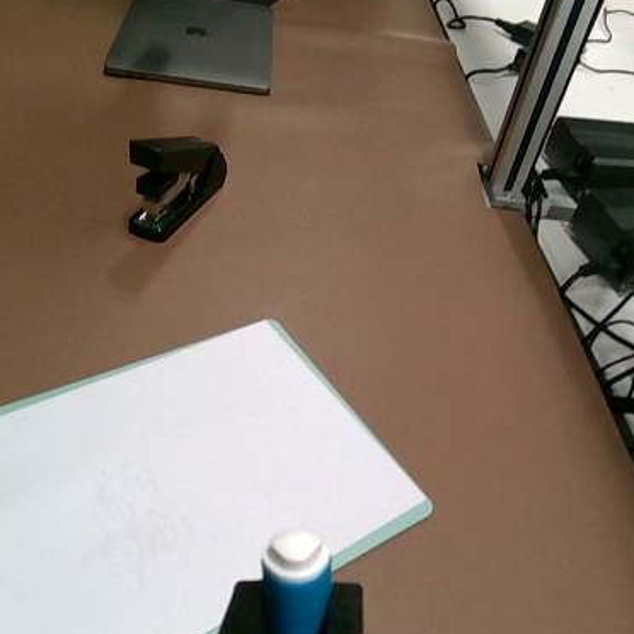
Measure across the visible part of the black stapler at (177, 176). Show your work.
Actual size: about 8.4 cm
Edges: (176, 231), (178, 139)
Size in the image = sqrt((178 - 176)^2 + (231 - 139)^2) = 92 px
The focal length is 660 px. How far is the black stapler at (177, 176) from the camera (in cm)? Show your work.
Distance = focal length * actual size / size in the image = 660 * 8.4 / 92 = 60.3 cm
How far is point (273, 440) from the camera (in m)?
0.481
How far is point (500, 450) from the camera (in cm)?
51.6
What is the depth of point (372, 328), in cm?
58.7
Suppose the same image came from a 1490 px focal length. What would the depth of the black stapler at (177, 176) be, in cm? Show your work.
Distance = focal length * actual size / size in the image = 1490 * 8.4 / 92 = 136.0 cm
